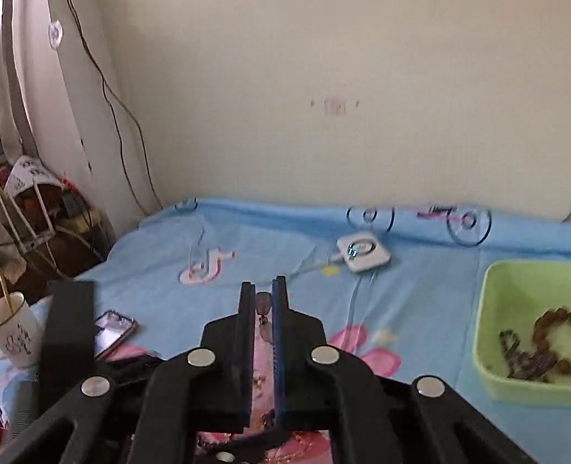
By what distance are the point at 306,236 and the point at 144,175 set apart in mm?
510

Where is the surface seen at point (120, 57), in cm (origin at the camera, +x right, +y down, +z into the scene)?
(-40.8, -43.3, 69.3)

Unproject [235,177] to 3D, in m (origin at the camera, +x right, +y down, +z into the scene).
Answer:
(-0.104, -0.112, 0.692)

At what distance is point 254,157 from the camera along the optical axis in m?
0.641

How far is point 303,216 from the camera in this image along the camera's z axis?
59.8 cm

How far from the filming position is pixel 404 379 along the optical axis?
0.291 meters

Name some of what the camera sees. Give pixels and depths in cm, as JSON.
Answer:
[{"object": "phone", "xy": [114, 328], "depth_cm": 42.9}, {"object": "green bowl", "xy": [503, 300], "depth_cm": 32.4}, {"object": "white charger", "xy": [362, 254], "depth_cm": 48.2}, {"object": "mug", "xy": [12, 334], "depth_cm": 35.4}]

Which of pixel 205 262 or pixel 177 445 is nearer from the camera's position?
pixel 177 445

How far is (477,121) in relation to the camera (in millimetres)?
400

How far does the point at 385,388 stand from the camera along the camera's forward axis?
0.072m

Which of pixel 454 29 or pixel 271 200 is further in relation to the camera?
pixel 271 200

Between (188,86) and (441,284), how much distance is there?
59.1 cm

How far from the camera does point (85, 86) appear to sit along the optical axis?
0.669 m

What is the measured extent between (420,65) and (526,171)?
8.44 inches

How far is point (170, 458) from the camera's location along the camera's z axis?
47 mm

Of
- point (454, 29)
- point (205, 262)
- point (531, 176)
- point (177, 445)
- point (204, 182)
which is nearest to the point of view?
point (177, 445)

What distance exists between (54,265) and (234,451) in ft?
2.484

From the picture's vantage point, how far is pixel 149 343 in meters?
0.405
